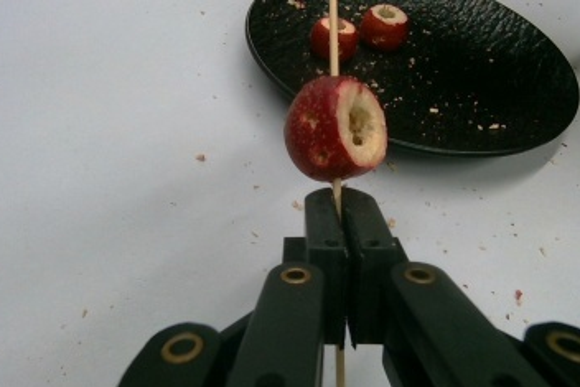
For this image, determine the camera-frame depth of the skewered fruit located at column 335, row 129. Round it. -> 8 centimeters
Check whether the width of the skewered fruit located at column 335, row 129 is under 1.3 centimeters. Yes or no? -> No
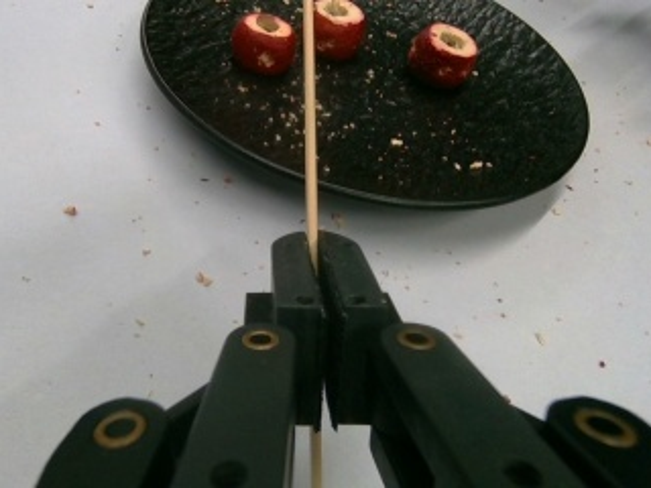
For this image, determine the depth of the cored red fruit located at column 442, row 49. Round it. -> 20 centimeters
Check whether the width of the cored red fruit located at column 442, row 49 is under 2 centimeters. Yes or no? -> No
